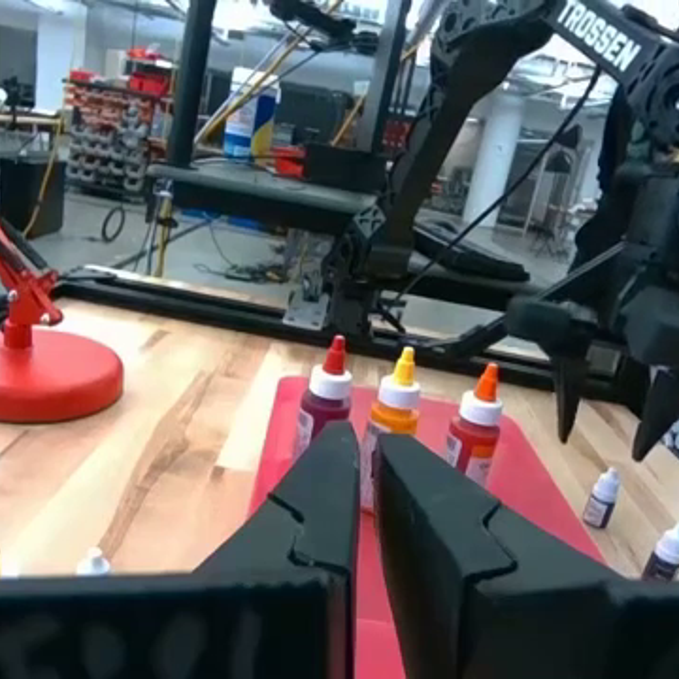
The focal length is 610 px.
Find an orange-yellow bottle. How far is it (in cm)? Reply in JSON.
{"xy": [393, 412], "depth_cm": 41.9}
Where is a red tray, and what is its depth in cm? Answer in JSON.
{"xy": [523, 487], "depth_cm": 47.8}
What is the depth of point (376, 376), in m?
0.707
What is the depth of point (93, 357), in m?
0.537
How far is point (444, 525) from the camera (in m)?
0.069
